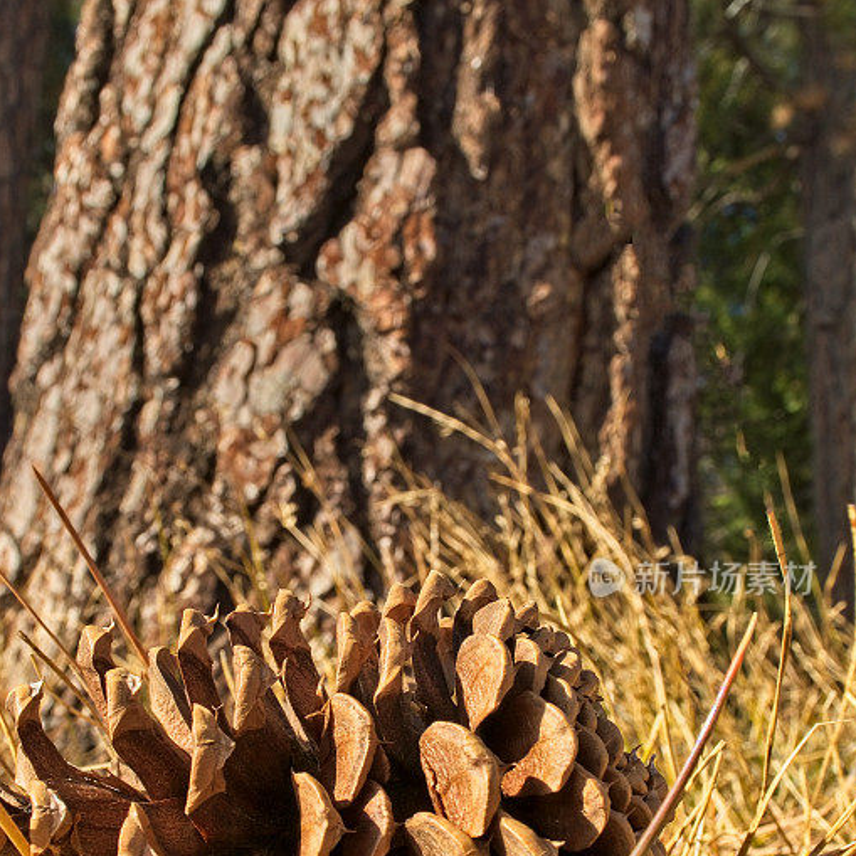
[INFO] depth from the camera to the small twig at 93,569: 26.1 centimeters
